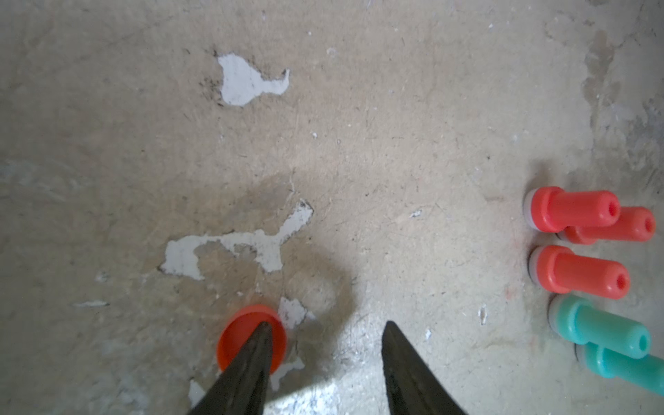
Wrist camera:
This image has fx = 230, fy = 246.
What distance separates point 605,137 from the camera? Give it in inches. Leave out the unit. 6.8
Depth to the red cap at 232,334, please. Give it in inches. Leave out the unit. 3.6
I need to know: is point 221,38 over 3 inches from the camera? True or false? True.
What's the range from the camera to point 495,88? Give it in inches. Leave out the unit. 5.7
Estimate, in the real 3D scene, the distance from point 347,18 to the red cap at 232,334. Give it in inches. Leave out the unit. 5.7
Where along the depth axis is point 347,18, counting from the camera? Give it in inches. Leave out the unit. 4.6
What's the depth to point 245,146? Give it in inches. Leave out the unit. 4.0
